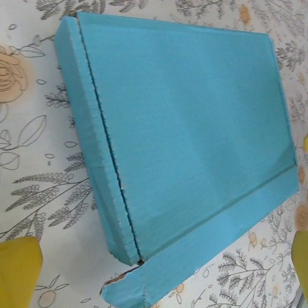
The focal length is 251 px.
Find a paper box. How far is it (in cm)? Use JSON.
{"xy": [183, 122], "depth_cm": 15.8}
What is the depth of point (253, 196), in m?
0.195
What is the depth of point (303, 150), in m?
0.324
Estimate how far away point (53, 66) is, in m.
0.139
